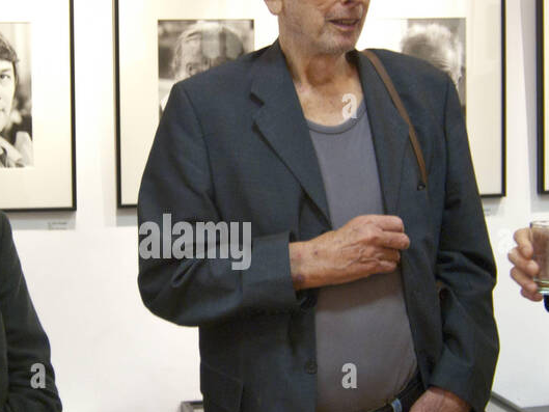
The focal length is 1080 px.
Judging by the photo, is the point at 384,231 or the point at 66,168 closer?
the point at 384,231

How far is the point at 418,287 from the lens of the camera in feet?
7.38

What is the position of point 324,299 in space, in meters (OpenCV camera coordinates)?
(0.10, 0.19, 2.23)

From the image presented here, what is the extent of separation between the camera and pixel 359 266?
213 cm

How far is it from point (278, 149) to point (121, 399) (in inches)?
57.5

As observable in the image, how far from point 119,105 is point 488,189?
124 centimetres

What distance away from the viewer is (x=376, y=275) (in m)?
2.25

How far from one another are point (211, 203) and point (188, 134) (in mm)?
157

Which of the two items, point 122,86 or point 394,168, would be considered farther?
point 122,86

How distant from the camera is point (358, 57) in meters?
2.42

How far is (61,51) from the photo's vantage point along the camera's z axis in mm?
3319

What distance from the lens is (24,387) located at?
8.43 ft

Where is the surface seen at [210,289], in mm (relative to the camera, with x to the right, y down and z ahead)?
(-130, 168, 2175)

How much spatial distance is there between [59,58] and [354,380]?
63.1 inches

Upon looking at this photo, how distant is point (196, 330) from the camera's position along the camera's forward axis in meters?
3.44

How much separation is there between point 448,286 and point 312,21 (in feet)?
2.08

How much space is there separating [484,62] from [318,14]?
4.85 feet

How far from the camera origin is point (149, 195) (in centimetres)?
230

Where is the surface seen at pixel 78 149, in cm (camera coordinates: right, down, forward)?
(-61, -17, 337)

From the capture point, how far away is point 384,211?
2271mm

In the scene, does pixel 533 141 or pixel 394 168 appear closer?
pixel 394 168
